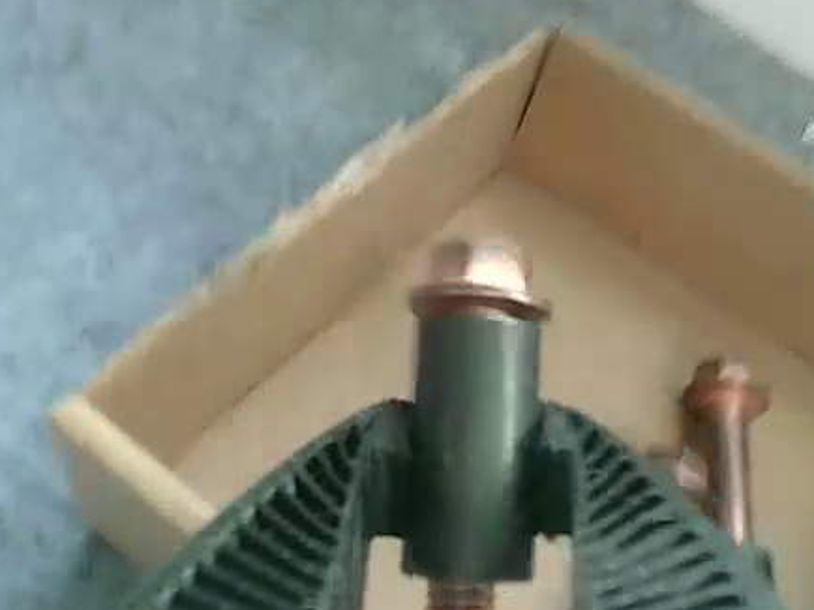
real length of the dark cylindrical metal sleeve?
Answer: about 1.4 in
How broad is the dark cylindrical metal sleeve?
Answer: about 0.6 in
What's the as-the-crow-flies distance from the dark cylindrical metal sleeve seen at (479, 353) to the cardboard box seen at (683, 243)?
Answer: about 5.2 in
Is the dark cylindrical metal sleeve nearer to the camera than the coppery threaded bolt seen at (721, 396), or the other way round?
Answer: the dark cylindrical metal sleeve
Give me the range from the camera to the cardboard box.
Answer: about 9.1 in
